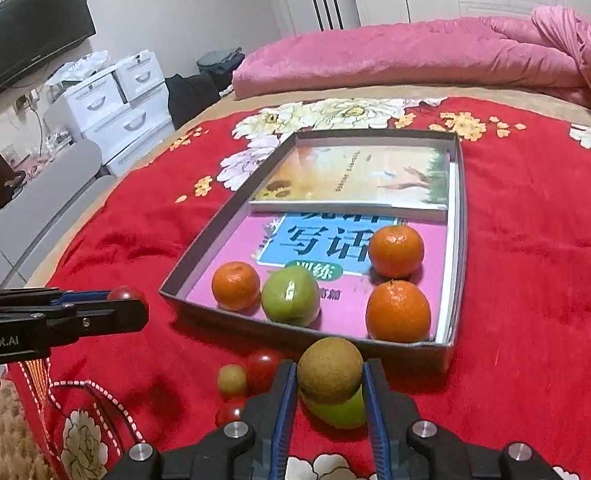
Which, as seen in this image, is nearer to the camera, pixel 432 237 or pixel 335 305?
pixel 335 305

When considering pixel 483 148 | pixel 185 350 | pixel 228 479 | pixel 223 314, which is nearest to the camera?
pixel 228 479

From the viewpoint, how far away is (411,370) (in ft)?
0.564

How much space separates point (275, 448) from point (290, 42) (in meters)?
1.012

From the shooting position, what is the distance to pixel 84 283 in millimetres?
348

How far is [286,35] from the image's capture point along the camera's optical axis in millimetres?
2979

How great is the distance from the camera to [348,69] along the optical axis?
0.683 metres

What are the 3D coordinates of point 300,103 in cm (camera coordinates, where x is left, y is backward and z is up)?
(-0.5, -58.6, 27.1)

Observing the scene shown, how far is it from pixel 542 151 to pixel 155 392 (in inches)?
19.15

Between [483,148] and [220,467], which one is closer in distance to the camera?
[220,467]

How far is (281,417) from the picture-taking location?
7.8cm

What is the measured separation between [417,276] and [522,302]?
83 mm

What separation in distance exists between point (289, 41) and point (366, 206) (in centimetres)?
81.1

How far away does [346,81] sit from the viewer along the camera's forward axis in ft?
2.287

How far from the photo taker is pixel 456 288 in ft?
0.611

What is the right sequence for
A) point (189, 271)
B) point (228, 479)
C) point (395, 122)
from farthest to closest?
point (395, 122)
point (189, 271)
point (228, 479)

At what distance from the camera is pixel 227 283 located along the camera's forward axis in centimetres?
23.4

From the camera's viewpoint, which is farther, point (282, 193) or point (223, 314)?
point (282, 193)

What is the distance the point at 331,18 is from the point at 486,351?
138.89 inches

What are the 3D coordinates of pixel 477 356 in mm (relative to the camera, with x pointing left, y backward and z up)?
(-112, -163, -70)

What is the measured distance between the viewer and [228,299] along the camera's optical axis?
0.763 feet

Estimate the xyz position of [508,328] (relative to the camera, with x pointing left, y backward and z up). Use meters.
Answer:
(-0.140, -0.169, -0.054)

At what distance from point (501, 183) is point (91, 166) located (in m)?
1.404
